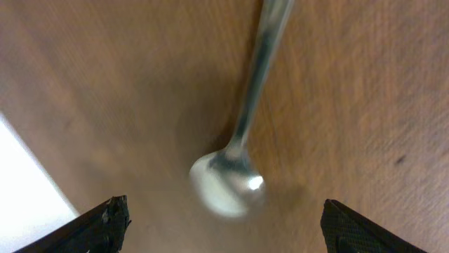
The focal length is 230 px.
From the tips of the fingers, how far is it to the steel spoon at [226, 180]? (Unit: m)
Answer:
0.032 metres
